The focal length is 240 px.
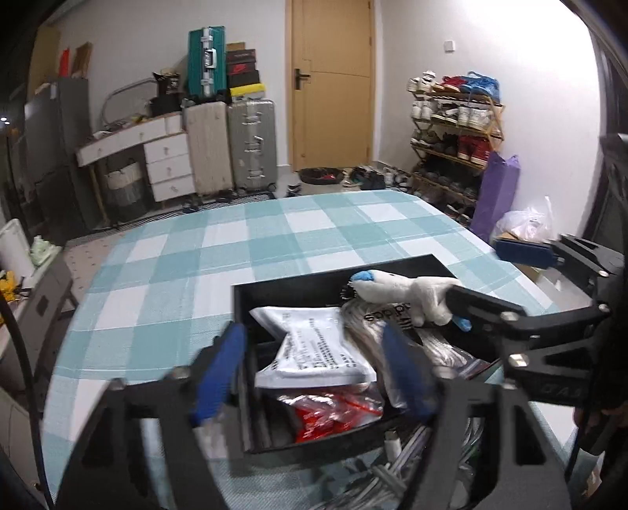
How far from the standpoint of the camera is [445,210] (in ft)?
4.65

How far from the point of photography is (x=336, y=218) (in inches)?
16.85

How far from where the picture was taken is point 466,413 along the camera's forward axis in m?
0.05

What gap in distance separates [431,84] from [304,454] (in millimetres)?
1833

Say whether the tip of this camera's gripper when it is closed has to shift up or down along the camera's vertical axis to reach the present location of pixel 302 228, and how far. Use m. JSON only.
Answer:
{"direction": "up", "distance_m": 0.090}

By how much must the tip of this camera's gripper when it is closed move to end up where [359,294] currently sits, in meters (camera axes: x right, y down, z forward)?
(0.034, -0.011, 0.040)

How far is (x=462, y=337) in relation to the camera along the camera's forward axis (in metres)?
0.16

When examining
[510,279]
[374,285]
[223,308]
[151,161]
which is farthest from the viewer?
[151,161]

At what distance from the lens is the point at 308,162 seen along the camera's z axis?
7.499 ft

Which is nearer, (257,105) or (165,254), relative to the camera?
(165,254)

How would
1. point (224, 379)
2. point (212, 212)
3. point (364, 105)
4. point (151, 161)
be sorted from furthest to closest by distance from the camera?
point (364, 105) → point (151, 161) → point (212, 212) → point (224, 379)

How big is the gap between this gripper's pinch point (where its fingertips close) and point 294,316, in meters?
0.04

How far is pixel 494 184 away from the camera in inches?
38.54

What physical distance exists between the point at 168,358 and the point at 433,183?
5.631 ft

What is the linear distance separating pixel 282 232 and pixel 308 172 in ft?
3.17

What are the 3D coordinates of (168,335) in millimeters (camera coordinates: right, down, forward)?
(-151, 78, 211)

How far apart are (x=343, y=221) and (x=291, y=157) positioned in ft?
6.64

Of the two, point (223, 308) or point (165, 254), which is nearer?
point (223, 308)

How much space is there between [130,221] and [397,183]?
2.20 meters

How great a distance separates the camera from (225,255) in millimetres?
334

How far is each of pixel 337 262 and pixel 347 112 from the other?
7.632 feet

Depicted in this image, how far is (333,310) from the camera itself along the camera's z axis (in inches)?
7.36

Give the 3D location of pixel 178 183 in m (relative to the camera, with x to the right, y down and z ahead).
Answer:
(-1.012, -0.582, 1.546)

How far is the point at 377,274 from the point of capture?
6.60 inches

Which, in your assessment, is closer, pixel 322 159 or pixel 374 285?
pixel 374 285

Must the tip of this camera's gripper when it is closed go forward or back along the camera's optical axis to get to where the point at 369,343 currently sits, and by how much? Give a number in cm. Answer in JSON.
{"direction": "forward", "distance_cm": 2.4}

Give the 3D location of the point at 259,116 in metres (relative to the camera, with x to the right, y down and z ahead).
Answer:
(-0.376, -1.022, 1.452)
